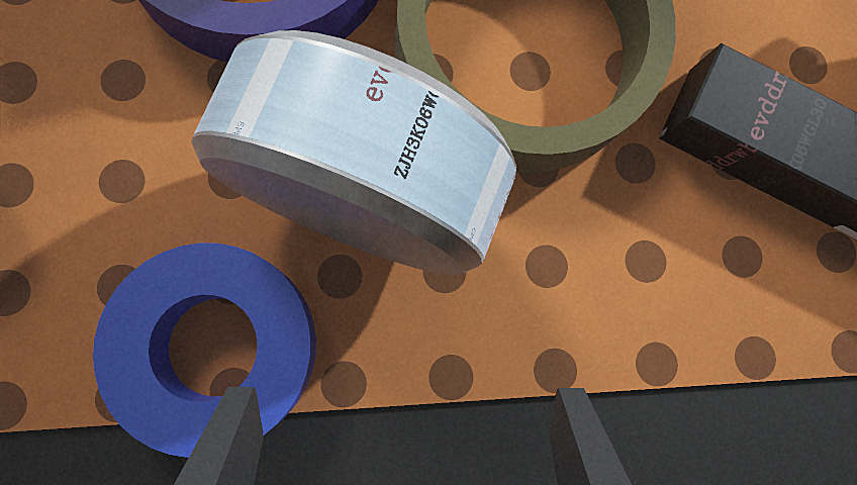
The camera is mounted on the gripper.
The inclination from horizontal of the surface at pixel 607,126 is 0°.
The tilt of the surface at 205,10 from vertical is 90°.
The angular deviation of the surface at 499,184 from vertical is 27°.
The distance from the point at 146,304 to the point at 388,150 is 0.10 m.
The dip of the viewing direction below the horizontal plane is 80°.
